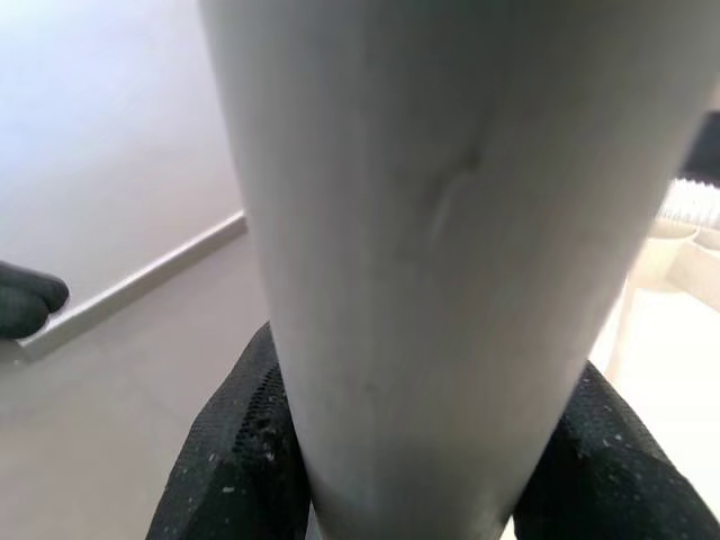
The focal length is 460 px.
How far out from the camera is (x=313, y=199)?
0.05 meters

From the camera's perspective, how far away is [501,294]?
5.1cm

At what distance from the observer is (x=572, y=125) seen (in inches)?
1.65

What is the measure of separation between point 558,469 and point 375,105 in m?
0.05

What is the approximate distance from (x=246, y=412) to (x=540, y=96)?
53 millimetres

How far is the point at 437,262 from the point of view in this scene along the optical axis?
0.163 ft

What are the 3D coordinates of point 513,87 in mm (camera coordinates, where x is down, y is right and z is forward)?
(-16, 13, 40)

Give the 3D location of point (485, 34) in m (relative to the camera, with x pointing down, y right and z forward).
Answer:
(-0.020, 0.011, 0.039)

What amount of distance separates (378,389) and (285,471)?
1.8cm

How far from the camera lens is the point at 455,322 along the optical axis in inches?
2.11

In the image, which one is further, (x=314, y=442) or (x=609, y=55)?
(x=314, y=442)

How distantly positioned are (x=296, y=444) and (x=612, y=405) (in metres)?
0.04

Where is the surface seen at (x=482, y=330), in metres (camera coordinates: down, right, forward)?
(0.008, 0.014, 0.054)

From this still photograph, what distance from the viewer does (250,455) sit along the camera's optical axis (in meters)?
0.06

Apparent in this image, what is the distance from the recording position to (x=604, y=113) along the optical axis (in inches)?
1.65

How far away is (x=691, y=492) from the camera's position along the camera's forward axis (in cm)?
5.8

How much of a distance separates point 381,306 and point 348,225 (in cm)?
1.1

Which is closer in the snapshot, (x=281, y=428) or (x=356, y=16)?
(x=356, y=16)

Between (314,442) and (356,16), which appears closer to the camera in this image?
(356,16)

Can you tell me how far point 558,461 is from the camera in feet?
0.20
